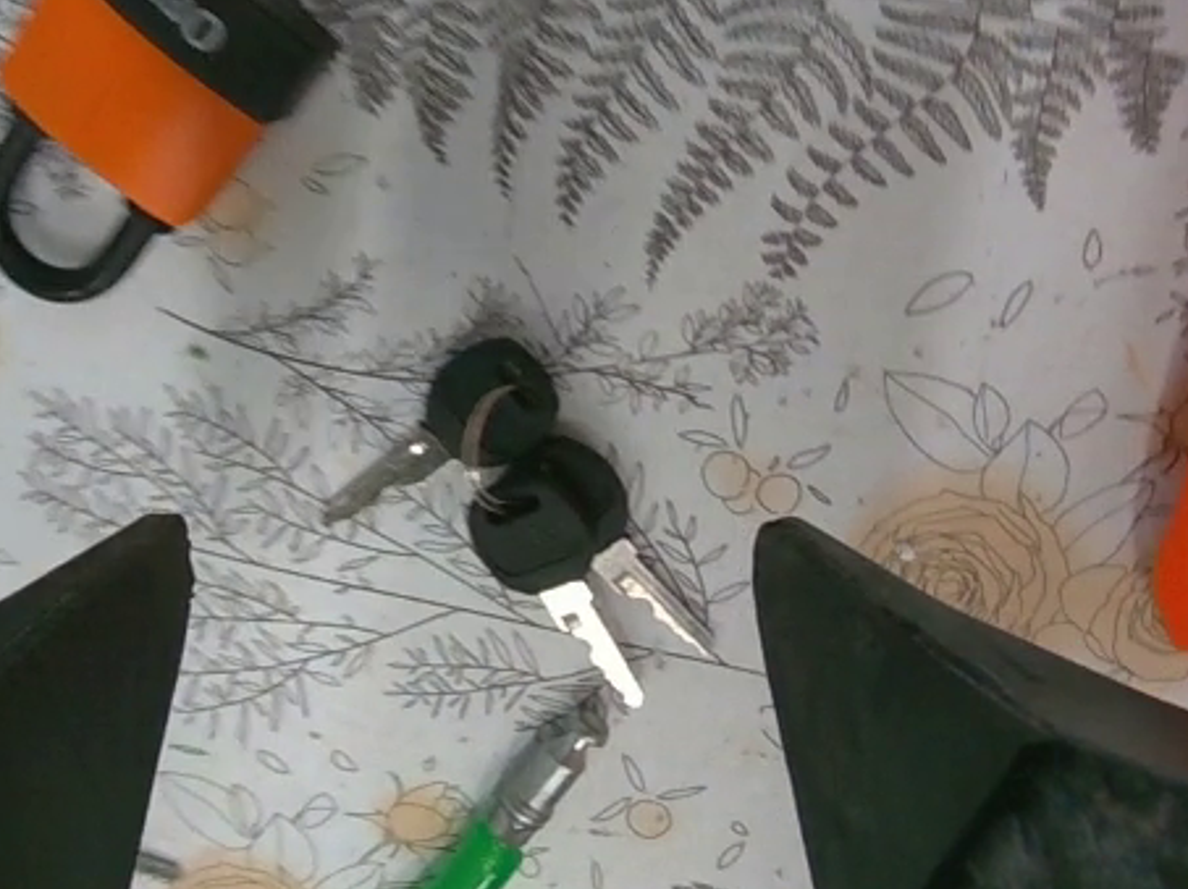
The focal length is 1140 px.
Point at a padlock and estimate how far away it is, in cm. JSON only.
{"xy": [169, 53], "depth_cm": 18.1}
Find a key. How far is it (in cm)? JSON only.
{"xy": [494, 365], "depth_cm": 20.6}
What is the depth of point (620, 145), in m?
0.20
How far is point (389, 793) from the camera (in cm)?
24.1
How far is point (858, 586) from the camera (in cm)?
11.5
